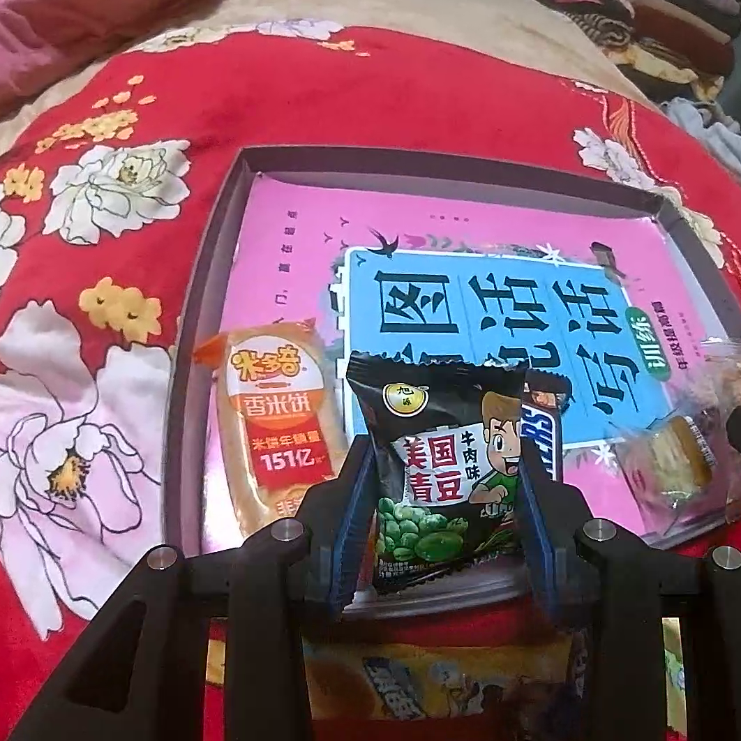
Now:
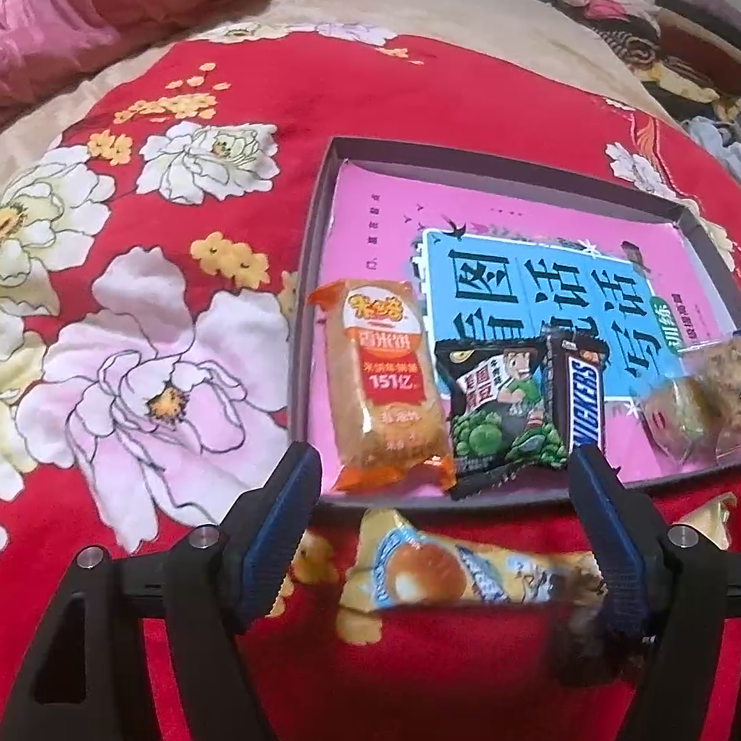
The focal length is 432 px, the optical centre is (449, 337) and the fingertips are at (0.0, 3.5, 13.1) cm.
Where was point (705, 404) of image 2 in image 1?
[694, 450]
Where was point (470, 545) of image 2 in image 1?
[387, 651]
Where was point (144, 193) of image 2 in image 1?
[48, 234]
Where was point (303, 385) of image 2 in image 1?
[192, 462]
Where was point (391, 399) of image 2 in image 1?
[289, 482]
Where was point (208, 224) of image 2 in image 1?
[101, 268]
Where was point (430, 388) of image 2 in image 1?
[339, 456]
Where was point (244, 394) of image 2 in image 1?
[141, 464]
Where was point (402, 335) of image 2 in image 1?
[299, 394]
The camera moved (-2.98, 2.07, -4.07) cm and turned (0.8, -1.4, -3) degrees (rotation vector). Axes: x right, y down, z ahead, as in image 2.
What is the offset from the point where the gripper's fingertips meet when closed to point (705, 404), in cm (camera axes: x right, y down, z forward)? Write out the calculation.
In image 1: (694, 450)
Lens distortion: too large to triangulate
Depth by eye ≈ 19.9 cm
Right of the camera ≈ 13.7 cm
Down from the camera ≈ 3.6 cm
Offset = (right, down, depth) - fingertips = (13.7, 3.6, 19.9) - (0.0, 3.5, 13.1) = (13.7, 0.1, 6.8) cm
Would the fingertips close on that exact spot? no
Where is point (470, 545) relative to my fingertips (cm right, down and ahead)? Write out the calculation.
In image 1: (387, 651)
Lens distortion: too large to triangulate
Depth by eye ≈ 14.5 cm
Right of the camera ≈ 0.8 cm
Down from the camera ≈ 7.6 cm
Offset = (right, down, depth) - fingertips = (0.8, 7.6, 14.5) - (0.0, 3.5, 13.1) = (0.8, 4.1, 1.4) cm
Would the fingertips close on that exact spot? no
